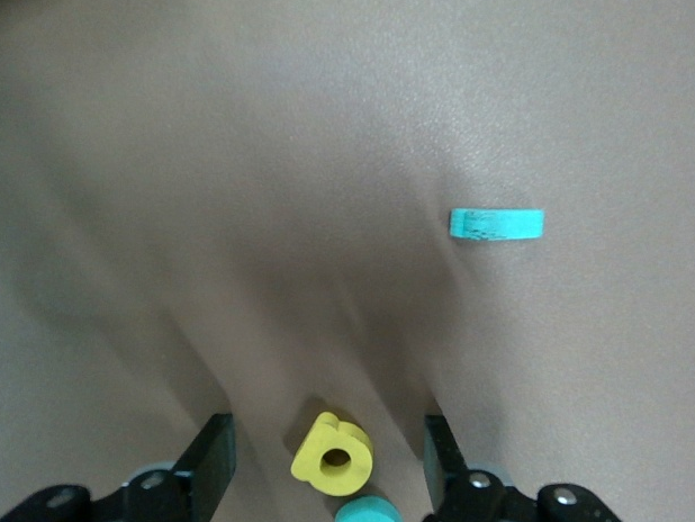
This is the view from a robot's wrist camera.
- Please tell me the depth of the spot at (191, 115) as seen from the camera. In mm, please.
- 134 mm.
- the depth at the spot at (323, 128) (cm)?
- 13.2 cm.
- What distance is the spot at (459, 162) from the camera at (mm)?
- 131 mm.
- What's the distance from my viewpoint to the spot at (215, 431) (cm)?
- 14.1 cm.
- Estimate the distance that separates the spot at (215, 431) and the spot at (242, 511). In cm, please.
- 4.1 cm.
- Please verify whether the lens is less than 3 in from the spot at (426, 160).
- No.
